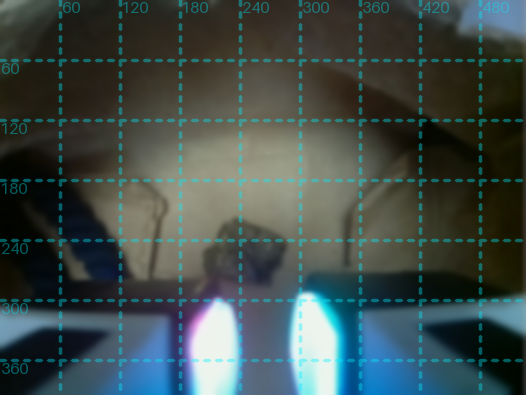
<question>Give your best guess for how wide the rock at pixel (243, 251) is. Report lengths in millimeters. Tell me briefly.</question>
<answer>The rock at pixel (243, 251) has a width of 37 mm.</answer>
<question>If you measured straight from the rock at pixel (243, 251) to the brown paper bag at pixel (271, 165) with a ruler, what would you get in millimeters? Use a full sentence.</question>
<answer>A string stretched from the rock at pixel (243, 251) to the brown paper bag at pixel (271, 165) would measure 47 mm.</answer>
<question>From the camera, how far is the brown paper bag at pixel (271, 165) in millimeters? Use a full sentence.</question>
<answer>The brown paper bag at pixel (271, 165) has a depth from the camera of 142 mm.</answer>
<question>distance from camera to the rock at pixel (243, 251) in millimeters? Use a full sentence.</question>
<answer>The rock at pixel (243, 251) is at a depth of 140 mm.</answer>
